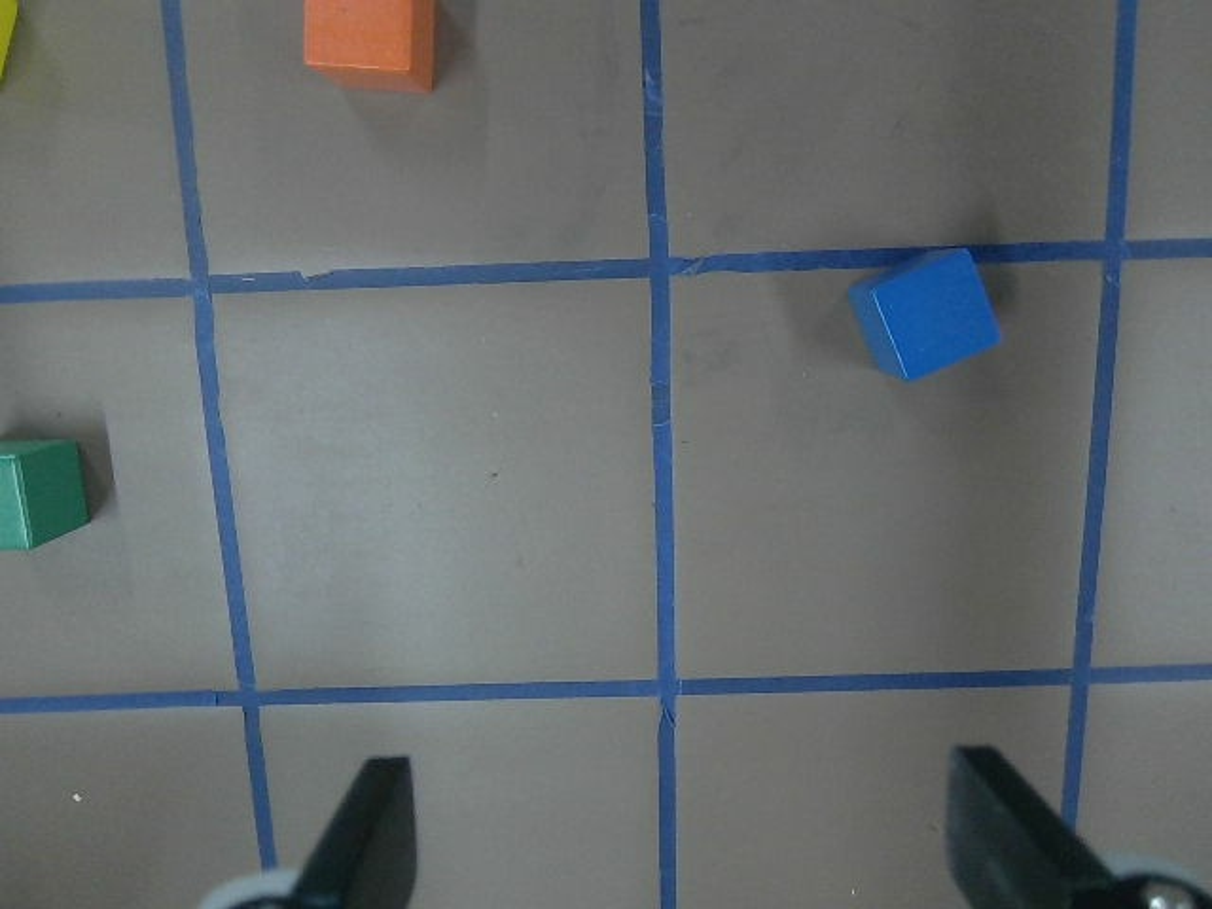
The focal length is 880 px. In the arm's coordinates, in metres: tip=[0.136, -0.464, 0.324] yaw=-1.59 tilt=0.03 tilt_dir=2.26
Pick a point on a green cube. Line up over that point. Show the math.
Green cube: at (44, 506)
Going straight down, the gripper lands at: (645, 482)
Gap right in the picture ≈ -0.315 m
Gap up in the picture ≈ -0.001 m
Picture right, in the arm's axes = (cos(yaw), sin(yaw)) = (cos(-1.59), sin(-1.59)) = (-0.019, -1.000)
Picture up, in the arm's axes = (-sin(yaw), cos(yaw)) = (1.000, -0.019)
Move = gap right × picture right + gap up × picture up = -0.315 × (-0.019, -1.000) + (-0.001) × (1.000, -0.019) = (0.005, 0.315) m
Target = tip + move = (0.136, -0.464) + (0.005, 0.315) = (0.141, -0.149) m
Distance to move = √(0.005² + 0.315²) = 0.315 m
Lined up already (within 0.02 m)? 0.315 ≥ 0.02, so no
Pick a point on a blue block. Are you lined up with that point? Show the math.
Blue block: at (923, 313)
Going straight down, the gripper lands at: (645, 482)
Gap right in the picture ≈ 0.131 m
Gap up in the picture ≈ 0.089 m
Picture right, in the arm's axes = (cos(yaw), sin(yaw)) = (cos(-1.59), sin(-1.59)) = (-0.019, -1.000)
Picture up, in the arm's axes = (-sin(yaw), cos(yaw)) = (1.000, -0.019)
Move = gap right × picture right + gap up × picture up = 0.131 × (-0.019, -1.000) + 0.089 × (1.000, -0.019) = (0.087, -0.133) m
Target = tip + move = (0.136, -0.464) + (0.087, -0.133) = (0.223, -0.597) m
Distance to move = √(0.087² + (-0.133)²) = 0.159 m
Lined up (within 0.02 m)? 0.159 ≥ 0.02, so no
